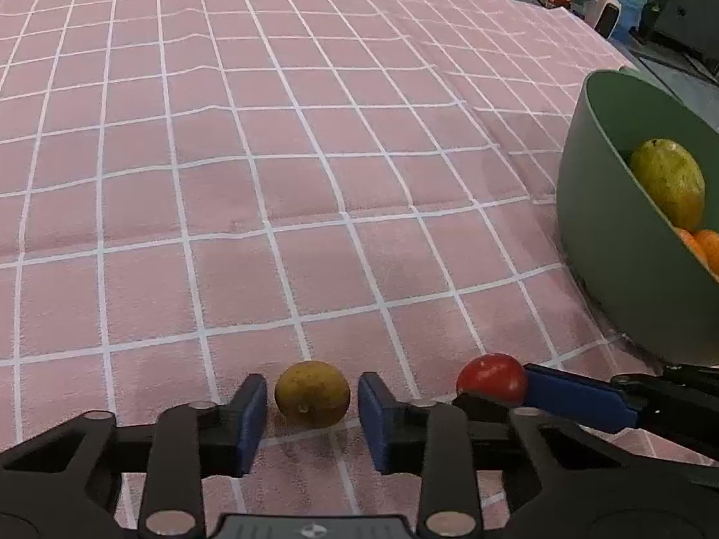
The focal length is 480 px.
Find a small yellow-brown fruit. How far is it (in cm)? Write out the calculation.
Pixel: (311, 393)
Edges: (312, 360), (312, 427)
Size in pixels = 427 − 360 = 67 px
True size ≈ 2.4 cm
Distance = focal length × true size ÷ size in pixels = 480 × 2.4 ÷ 67 = 17.2 cm
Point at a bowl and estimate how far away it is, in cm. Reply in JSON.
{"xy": [597, 227], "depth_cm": 19.9}
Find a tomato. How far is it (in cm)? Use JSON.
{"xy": [491, 376], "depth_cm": 17.0}
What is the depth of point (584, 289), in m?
0.23
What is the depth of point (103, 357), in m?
0.17
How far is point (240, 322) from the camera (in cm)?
19.1
